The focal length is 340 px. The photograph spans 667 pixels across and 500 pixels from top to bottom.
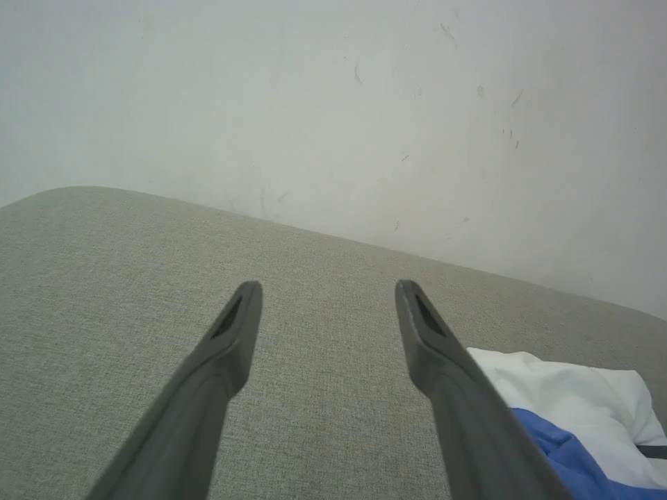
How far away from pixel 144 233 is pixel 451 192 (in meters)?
0.51

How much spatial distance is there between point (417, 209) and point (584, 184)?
1.026 ft

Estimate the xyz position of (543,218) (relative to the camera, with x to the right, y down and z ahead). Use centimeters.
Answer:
(41.1, -6.2, 65.9)

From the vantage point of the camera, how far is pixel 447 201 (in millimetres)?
655

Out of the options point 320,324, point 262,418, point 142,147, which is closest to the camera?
point 262,418

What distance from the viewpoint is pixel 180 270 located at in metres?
0.35

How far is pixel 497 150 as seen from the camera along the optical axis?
23.93 inches

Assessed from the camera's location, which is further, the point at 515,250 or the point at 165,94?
the point at 515,250

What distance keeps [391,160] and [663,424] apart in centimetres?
51.3

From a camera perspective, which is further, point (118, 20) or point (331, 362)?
point (118, 20)

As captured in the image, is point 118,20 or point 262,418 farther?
point 118,20

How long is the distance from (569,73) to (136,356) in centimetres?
70.9

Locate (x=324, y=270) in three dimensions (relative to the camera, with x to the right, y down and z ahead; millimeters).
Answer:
(-11, 25, 415)

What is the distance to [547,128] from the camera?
586 mm

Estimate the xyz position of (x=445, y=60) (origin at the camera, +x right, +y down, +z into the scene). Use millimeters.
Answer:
(178, -302, 549)

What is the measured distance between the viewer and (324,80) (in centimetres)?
57.4

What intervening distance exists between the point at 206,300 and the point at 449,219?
50.7cm

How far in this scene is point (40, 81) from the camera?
1.988 feet

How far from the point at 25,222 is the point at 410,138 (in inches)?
22.02

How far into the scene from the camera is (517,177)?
628mm

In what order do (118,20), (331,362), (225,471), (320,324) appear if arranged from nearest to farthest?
(225,471), (331,362), (320,324), (118,20)

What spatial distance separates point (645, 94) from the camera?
1.811ft

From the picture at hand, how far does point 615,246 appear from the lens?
67.7 centimetres
